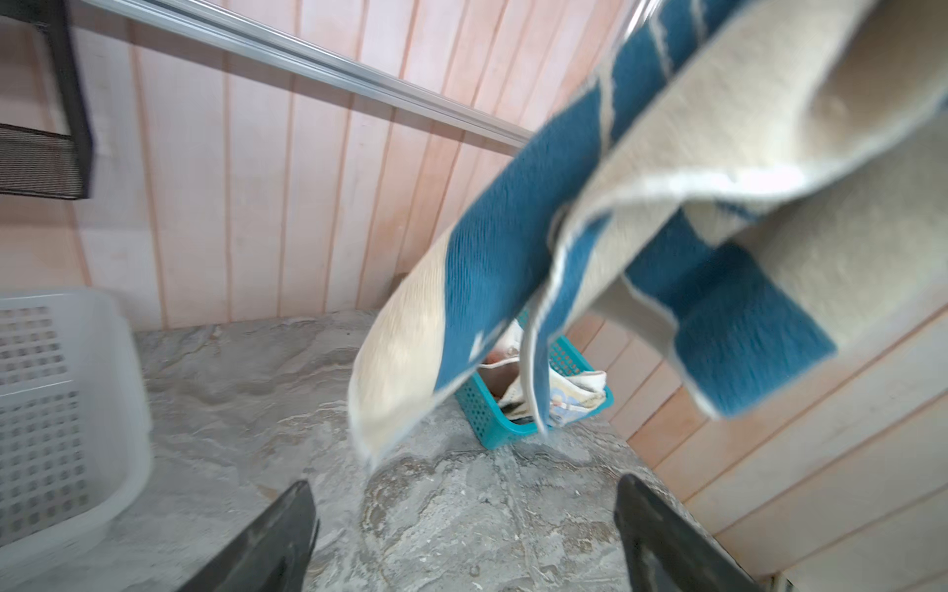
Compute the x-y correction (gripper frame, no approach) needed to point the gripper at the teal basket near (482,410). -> Right 0.031 m / down 0.268 m.
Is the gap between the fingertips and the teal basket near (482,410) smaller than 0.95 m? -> Yes.
